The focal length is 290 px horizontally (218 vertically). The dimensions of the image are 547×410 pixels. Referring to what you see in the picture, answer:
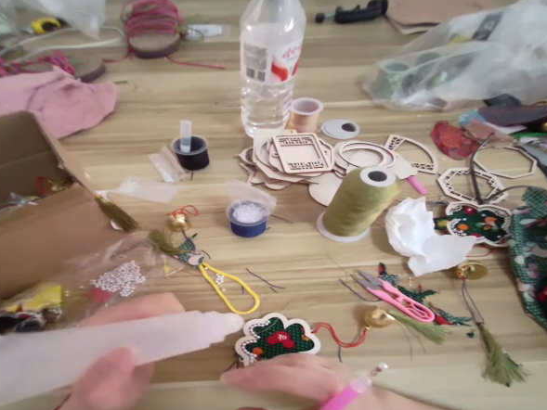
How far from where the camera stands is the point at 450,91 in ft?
1.756

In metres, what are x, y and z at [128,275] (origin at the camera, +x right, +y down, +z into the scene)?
(-0.164, 0.104, 0.299)

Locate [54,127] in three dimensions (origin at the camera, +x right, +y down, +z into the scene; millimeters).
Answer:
(-327, -151, 443)

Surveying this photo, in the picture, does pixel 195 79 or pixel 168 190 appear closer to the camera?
pixel 168 190

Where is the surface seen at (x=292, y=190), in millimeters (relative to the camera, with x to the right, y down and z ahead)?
(23, -22, 401)

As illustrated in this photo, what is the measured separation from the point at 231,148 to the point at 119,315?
1.200 feet

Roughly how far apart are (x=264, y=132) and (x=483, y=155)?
31.4 cm

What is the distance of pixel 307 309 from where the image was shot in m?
0.287

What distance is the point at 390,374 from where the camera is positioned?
0.803ft

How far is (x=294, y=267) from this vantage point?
0.322m

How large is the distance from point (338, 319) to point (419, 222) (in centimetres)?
16.8

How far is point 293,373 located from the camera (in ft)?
0.417

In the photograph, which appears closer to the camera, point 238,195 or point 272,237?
point 238,195

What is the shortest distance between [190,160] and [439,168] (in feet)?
1.133

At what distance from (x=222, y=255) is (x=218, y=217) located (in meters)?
0.070

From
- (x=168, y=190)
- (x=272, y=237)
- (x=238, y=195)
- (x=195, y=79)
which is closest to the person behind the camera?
(x=238, y=195)

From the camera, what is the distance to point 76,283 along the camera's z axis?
11.33 inches

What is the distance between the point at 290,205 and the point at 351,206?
10.3cm

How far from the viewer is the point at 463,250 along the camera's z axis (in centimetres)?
32.1

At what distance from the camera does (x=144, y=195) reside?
0.384m

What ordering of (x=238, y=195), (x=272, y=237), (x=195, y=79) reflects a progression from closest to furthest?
(x=238, y=195) < (x=272, y=237) < (x=195, y=79)

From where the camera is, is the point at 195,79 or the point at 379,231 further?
the point at 195,79

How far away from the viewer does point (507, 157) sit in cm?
47.1
